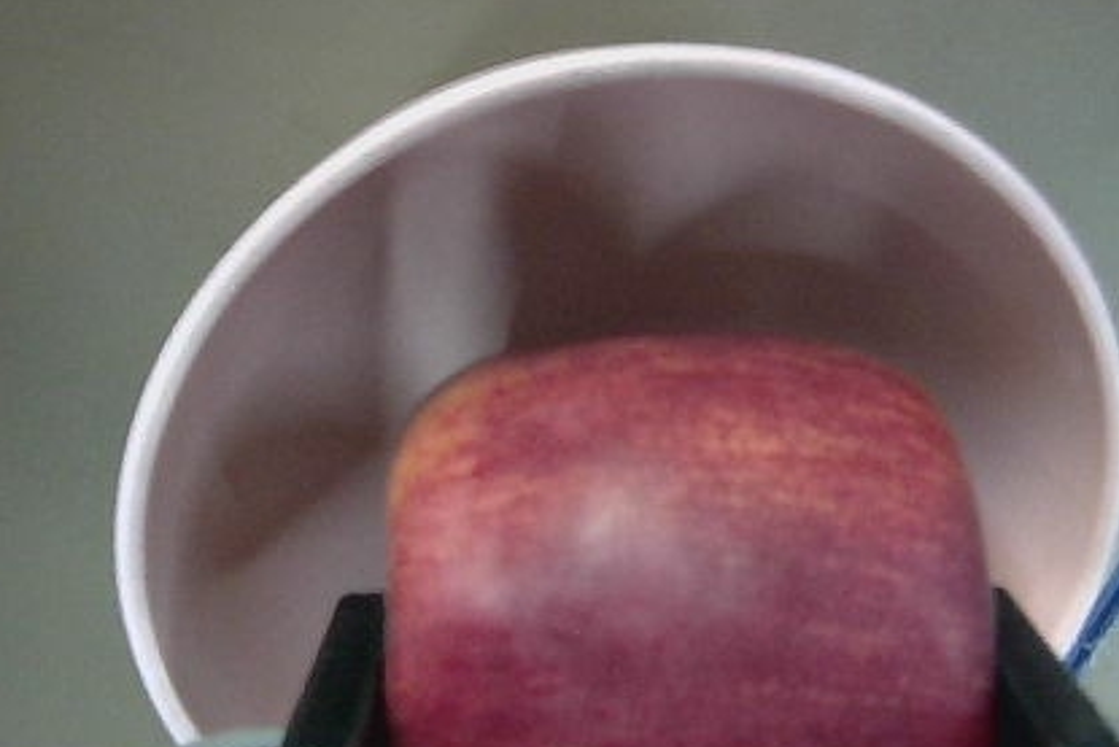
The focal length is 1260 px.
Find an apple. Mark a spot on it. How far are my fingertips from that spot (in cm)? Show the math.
Where the fingertips would meet: pixel (671, 654), depth ≈ 15.9 cm
Apple: pixel (694, 624), depth ≈ 12.5 cm
Forward = object depth - fingertip depth = 12.5 - 15.9 = -3.4 cm
Right of the fingertips ≈ 0.0 cm
Down from the fingertips ≈ -1.1 cm
Total distance = √(forward² + right² + down²) = √((-3.4)² + 0.0² + (-1.1)²) = 3.6 cm
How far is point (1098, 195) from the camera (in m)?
0.201
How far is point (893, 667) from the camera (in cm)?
12.5
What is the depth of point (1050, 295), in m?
0.198
